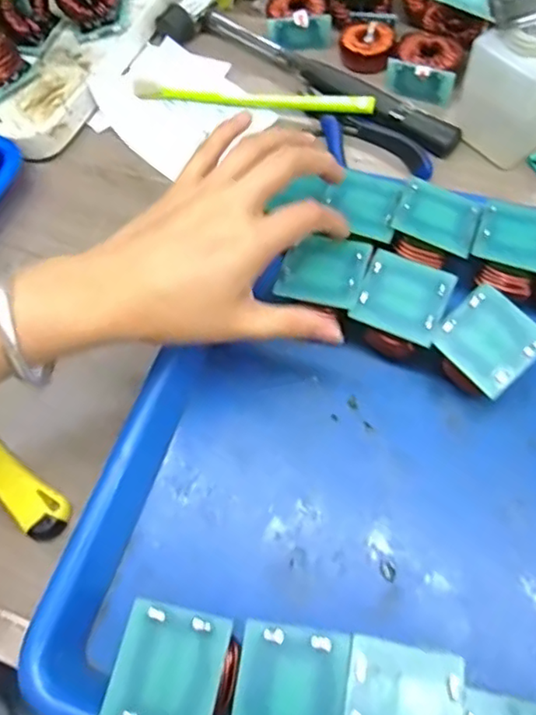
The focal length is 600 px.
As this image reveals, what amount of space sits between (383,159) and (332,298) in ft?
0.502

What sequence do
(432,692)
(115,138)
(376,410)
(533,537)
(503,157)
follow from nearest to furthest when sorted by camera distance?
(432,692) → (533,537) → (376,410) → (503,157) → (115,138)

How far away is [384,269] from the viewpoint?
33.5 cm

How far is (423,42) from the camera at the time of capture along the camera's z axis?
44.2 cm

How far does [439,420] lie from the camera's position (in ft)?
1.118

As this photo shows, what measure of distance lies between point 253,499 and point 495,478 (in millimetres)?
131

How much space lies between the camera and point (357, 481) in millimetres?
332

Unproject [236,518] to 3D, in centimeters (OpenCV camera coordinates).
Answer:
(-1.6, 8.5, 33.3)

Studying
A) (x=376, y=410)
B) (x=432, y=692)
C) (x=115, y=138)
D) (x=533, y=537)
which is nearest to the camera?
(x=432, y=692)

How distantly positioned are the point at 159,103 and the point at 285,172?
0.229m

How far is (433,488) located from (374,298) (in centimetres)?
10.7

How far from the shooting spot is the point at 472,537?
31.6 centimetres

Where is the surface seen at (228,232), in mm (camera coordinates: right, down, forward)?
(-18, -59, 280)

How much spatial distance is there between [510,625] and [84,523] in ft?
0.701

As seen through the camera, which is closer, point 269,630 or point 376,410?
point 269,630

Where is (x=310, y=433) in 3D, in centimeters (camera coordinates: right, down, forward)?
(2.4, 4.3, 34.7)

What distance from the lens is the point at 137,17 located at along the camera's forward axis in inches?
18.90

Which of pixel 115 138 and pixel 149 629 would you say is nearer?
pixel 149 629

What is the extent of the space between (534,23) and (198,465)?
32.5 centimetres

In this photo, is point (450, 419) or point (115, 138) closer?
point (450, 419)

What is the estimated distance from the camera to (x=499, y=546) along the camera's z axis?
1.025 feet

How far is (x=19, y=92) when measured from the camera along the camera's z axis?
1.481ft

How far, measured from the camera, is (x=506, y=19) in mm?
341
